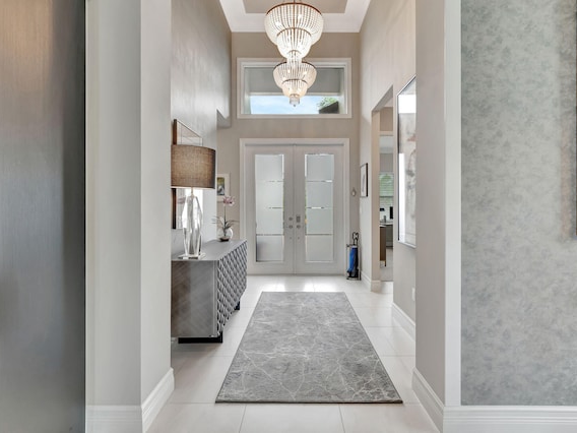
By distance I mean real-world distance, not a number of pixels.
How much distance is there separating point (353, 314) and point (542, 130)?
8.81 feet

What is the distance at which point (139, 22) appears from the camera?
6.15ft

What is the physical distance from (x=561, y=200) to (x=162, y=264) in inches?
91.1

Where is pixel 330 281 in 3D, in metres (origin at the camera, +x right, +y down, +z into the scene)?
(0.70, 1.07, 5.81)

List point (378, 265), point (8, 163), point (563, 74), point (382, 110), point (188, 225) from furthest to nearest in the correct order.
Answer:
point (382, 110), point (378, 265), point (188, 225), point (563, 74), point (8, 163)

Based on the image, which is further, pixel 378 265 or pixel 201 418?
pixel 378 265

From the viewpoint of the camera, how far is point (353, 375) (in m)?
2.52

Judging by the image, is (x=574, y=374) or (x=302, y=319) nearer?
(x=574, y=374)

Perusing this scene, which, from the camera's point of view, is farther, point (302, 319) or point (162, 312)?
point (302, 319)

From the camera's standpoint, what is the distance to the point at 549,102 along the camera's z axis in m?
1.87

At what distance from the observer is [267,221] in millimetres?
6363

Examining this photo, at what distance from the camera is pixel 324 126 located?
622 cm

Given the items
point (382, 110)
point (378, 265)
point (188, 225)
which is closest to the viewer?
point (188, 225)

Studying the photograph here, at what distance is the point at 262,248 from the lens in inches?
251

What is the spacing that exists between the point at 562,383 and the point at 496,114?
1.49 meters

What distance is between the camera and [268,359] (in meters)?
2.80

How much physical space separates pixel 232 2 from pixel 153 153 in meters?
4.51

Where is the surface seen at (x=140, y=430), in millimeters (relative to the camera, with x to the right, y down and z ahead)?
(-787, 1139, 1863)

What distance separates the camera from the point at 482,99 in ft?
6.13

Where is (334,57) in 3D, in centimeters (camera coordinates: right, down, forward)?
(82, -282, 621)

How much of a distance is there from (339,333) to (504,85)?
2.45 m

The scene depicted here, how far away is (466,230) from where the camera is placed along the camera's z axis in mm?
1875

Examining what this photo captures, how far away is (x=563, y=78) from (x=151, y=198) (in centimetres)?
235
